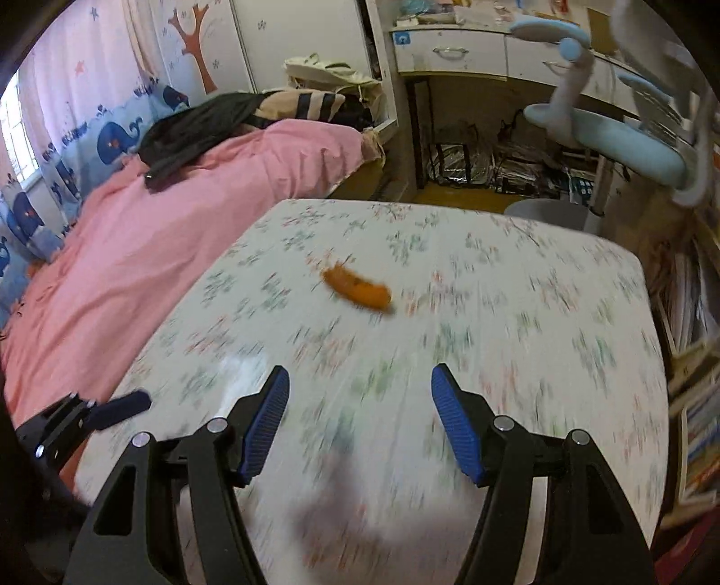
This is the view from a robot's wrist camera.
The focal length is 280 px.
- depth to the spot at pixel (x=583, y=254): 223 mm
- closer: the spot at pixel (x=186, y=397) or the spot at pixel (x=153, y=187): The spot at pixel (x=186, y=397)
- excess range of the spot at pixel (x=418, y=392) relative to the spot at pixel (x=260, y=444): 97 mm
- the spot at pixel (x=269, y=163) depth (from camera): 458 mm
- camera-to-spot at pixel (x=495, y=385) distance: 166 mm
